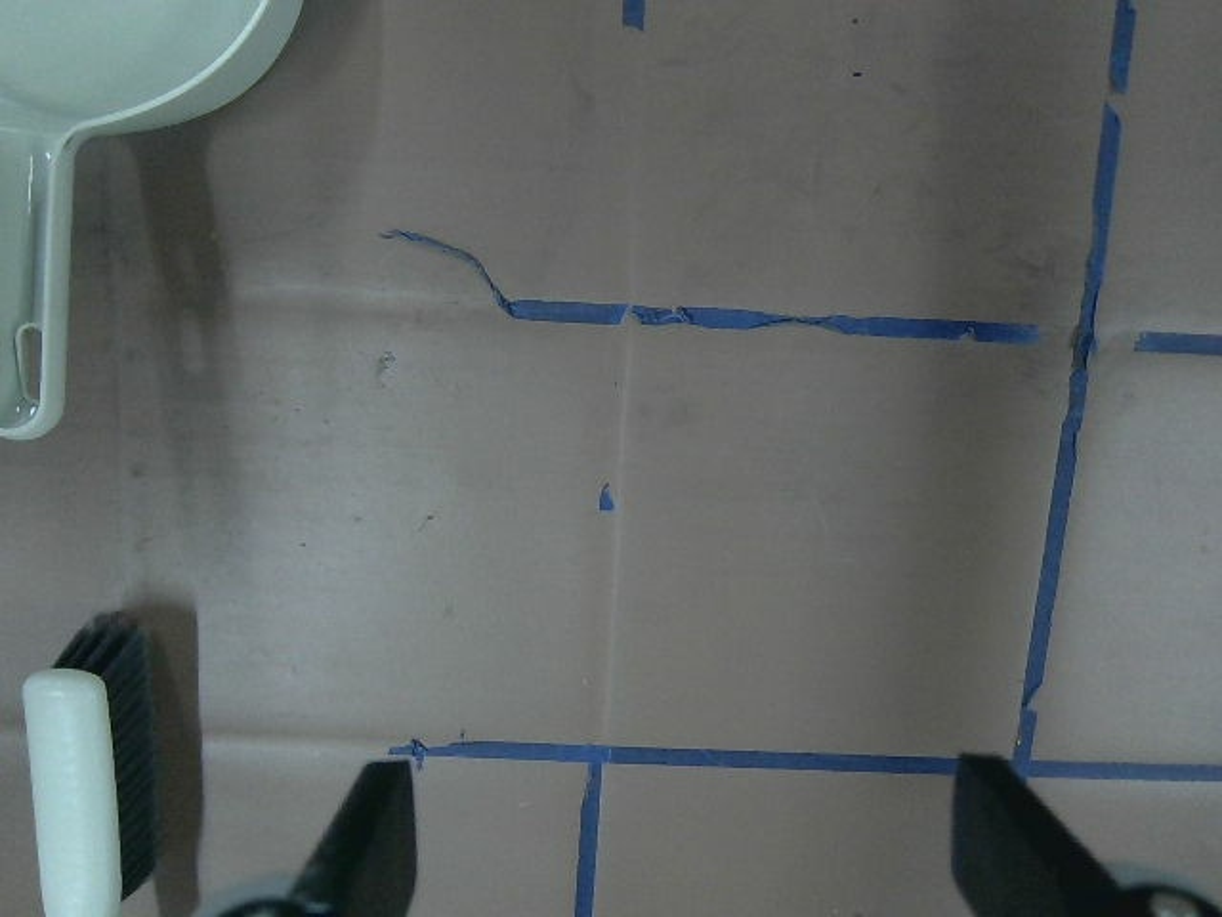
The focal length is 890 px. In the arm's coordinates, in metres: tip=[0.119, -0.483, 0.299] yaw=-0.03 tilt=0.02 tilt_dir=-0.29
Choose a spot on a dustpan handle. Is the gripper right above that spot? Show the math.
Dustpan handle: at (35, 163)
Where the gripper would land: (626, 501)
Offset right in the picture ≈ -0.243 m
Offset up in the picture ≈ 0.160 m
Picture right, in the arm's axes = (cos(yaw), sin(yaw)) = (cos(-0.03), sin(-0.03)) = (1.000, -0.030)
Picture up, in the arm's axes = (-sin(yaw), cos(yaw)) = (0.030, 1.000)
Move = offset right × picture right + offset up × picture up = -0.243 × (1.000, -0.030) + 0.160 × (0.030, 1.000) = (-0.238, 0.167) m
New position = tip + move = (0.119, -0.483) + (-0.238, 0.167) = (-0.119, -0.316) m
Distance to move = √((-0.238)² + 0.167²) = 0.291 m
Lined up (within 0.02 m)? 0.291 ≥ 0.02, so no
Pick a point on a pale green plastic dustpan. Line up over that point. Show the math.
Pale green plastic dustpan: at (90, 67)
Where the gripper would land: (626, 501)
Offset right in the picture ≈ -0.251 m
Offset up in the picture ≈ 0.218 m
Picture right, in the arm's axes = (cos(yaw), sin(yaw)) = (cos(-0.03), sin(-0.03)) = (1.000, -0.030)
Picture up, in the arm's axes = (-sin(yaw), cos(yaw)) = (0.030, 1.000)
Move = offset right × picture right + offset up × picture up = -0.251 × (1.000, -0.030) + 0.218 × (0.030, 1.000) = (-0.244, 0.226) m
New position = tip + move = (0.119, -0.483) + (-0.244, 0.226) = (-0.125, -0.257) m
Distance to move = √((-0.244)² + 0.226²) = 0.333 m
Already lined up (within 0.02 m)? 0.333 ≥ 0.02, so no
